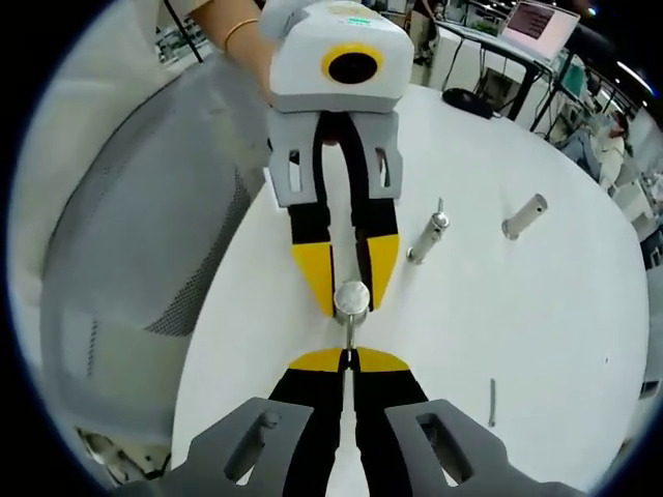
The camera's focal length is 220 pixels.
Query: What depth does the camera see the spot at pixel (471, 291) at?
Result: About 17.9 centimetres from the camera.
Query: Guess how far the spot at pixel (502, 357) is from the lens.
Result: The spot at pixel (502, 357) sits about 15.0 centimetres away.
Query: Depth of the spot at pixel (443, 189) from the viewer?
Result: The spot at pixel (443, 189) sits about 22.8 centimetres away.
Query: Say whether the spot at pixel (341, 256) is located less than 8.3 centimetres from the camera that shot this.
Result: No.
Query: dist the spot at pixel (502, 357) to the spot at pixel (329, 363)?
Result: That's roughly 17.9 centimetres.
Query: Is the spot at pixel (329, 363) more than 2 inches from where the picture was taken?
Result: Yes.
